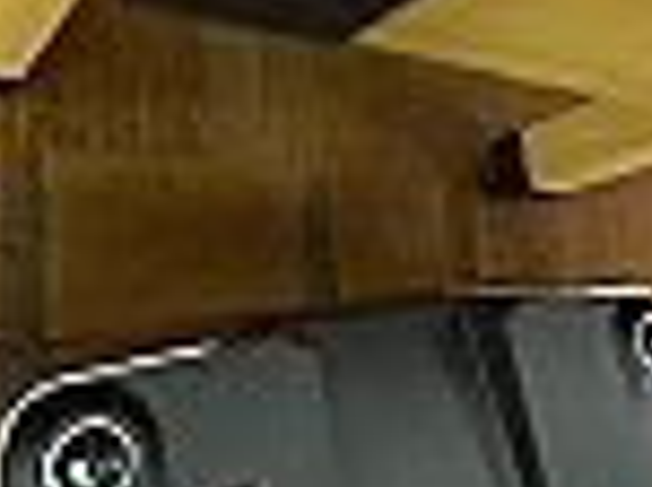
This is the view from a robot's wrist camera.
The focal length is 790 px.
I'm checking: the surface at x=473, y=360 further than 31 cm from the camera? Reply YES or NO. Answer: YES
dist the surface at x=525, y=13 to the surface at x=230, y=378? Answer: 45.0 cm
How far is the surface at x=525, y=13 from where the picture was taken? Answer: 16.1 cm
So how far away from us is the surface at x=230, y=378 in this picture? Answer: 57.4 cm
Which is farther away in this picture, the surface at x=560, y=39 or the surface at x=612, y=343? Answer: The surface at x=612, y=343
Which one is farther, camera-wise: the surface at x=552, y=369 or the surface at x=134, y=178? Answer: The surface at x=134, y=178
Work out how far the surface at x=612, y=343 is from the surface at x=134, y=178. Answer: 51.3 cm
